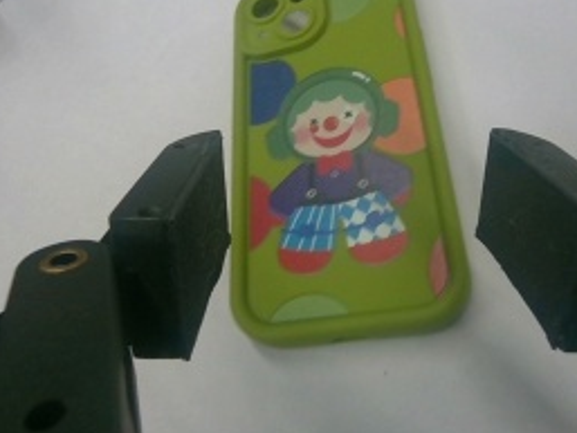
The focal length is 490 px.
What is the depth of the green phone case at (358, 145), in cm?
17.3
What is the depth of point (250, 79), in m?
0.195
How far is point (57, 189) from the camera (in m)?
0.219
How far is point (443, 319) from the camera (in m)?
0.138
